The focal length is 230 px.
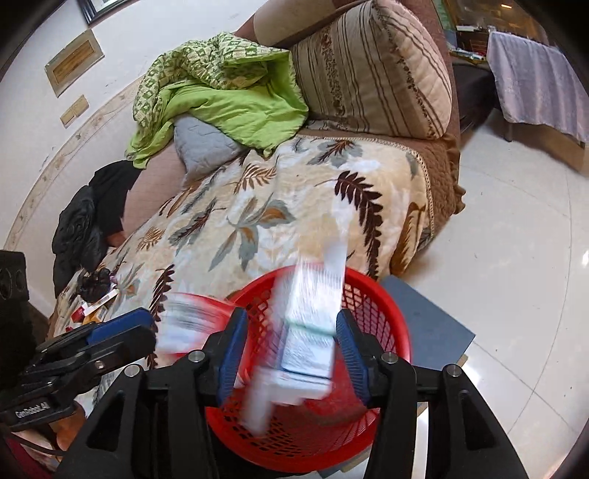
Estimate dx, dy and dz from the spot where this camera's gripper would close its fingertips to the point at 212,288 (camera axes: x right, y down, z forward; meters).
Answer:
(-0.111, 0.011, 0.174)

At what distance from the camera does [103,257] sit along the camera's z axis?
26.75 inches

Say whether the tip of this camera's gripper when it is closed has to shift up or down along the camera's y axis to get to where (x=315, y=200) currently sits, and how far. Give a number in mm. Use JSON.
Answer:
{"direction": "up", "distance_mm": 120}

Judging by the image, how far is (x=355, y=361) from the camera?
83mm

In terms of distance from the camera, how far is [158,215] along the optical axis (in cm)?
68.0

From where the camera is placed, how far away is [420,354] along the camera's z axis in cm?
27.8

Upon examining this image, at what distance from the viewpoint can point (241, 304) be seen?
0.836 ft

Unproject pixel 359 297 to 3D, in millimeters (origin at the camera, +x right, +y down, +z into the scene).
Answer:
(70, 44, 220)

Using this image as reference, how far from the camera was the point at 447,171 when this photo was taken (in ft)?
1.208

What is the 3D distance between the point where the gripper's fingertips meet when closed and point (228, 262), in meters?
0.219

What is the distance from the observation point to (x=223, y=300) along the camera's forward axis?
28.4cm

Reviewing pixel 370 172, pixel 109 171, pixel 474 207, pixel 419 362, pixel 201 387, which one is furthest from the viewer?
pixel 109 171

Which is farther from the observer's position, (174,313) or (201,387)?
(174,313)

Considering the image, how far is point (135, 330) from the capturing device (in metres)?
0.099

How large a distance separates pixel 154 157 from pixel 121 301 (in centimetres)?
62.6

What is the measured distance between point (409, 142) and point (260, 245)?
343 mm

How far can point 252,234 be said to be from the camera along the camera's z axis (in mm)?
343

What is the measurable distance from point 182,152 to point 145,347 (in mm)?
771

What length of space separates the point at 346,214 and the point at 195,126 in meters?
0.673

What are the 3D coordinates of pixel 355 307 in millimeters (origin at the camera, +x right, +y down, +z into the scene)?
(70, 57, 233)

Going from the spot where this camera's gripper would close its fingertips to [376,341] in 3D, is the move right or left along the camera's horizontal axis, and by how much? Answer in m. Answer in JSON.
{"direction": "right", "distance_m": 0.036}

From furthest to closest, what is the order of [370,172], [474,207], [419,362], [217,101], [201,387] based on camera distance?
[474,207] → [217,101] → [370,172] → [419,362] → [201,387]

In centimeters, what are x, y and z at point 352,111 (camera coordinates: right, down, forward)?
(14.7, -34.1, 44.7)

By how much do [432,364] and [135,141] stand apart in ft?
3.857

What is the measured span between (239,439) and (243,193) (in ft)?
1.371

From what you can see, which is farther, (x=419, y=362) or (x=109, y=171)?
(x=109, y=171)
